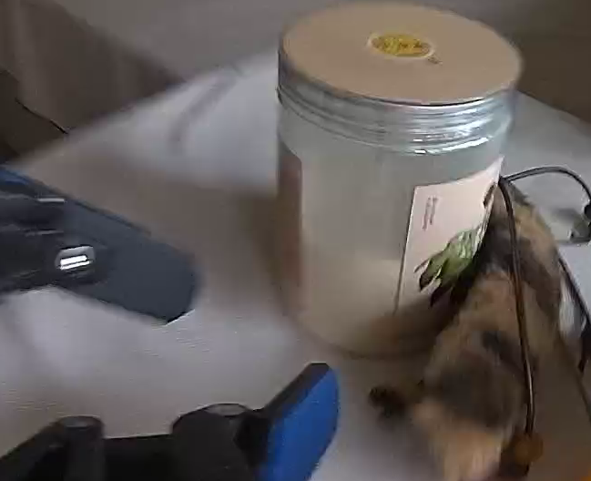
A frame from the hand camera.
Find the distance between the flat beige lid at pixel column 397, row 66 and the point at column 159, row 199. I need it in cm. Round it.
Around 15cm, point to point.

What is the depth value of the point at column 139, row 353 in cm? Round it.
Around 24cm.

